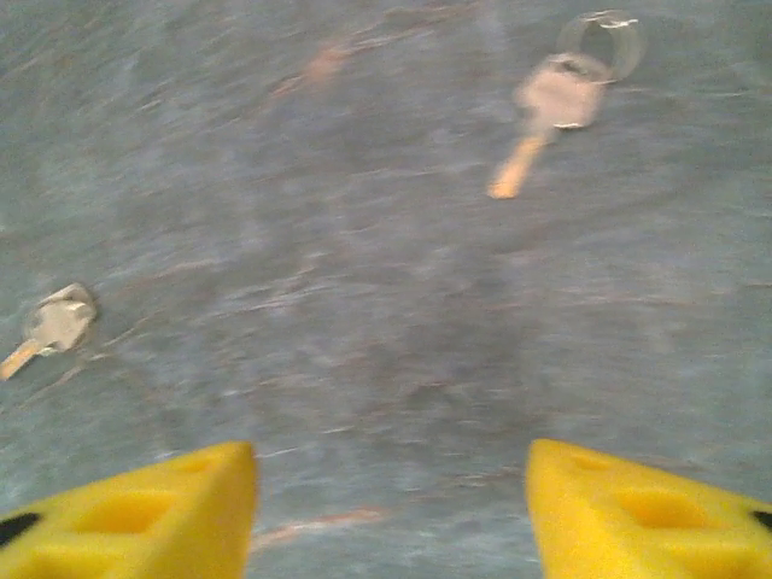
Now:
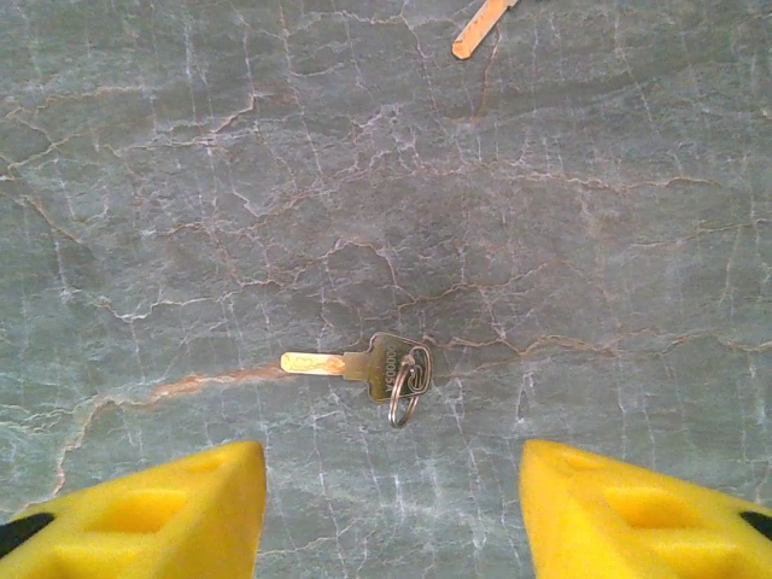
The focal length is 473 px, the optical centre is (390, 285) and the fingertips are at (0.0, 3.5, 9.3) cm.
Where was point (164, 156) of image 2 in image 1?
[237, 321]
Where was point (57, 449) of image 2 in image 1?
out of view
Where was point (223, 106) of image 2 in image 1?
[286, 269]
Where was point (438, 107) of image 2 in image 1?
[488, 246]
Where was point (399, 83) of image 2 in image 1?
[447, 228]
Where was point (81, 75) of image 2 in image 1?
[156, 257]
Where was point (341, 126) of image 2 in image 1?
[398, 274]
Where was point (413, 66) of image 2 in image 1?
[458, 210]
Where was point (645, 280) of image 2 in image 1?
[726, 389]
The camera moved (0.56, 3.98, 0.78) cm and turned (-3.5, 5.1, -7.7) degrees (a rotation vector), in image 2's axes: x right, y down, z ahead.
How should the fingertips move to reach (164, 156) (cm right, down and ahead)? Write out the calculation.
Same point in image 1: (237, 321)
Lens distortion: small
Without the rotation = (237, 321) rotated by (3.5, -5.1, 7.7) degrees = (188, 268)
Shift in y = 268 - 156 = 112 px
Pixels from centre = 268 - 285 = -17 px
Depth = (focal length * move down - pixels from centre * move ahead) / shift = (473 * 3.98 - (-17) * 0.78) / 112 = (1882.54 - (-13.26)) / 112 = 1895.8 / 112 = 16.9 cm
Right of the camera ≈ -8.2 cm
Down from the camera ≈ -4.7 cm
Offset = (right, down, depth) - fingertips = (-8.2, -4.7, 16.9) - (0.0, 3.5, 9.3) = (-8.2, -8.2, 7.6) cm
Would the fingertips close on that exact spot? no
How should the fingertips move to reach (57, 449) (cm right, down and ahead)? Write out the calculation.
Same point in image 1: out of view, so can't triangulate
Estimated depth ≈ 17.6 cm
Right of the camera ≈ -12.6 cm
Down from the camera ≈ 6.2 cm
Offset = (right, down, depth) - fingertips = (-12.6, 6.2, 17.6) - (0.0, 3.5, 9.3) = (-12.6, 2.7, 8.3) cm
Would the fingertips close on that exact spot? no
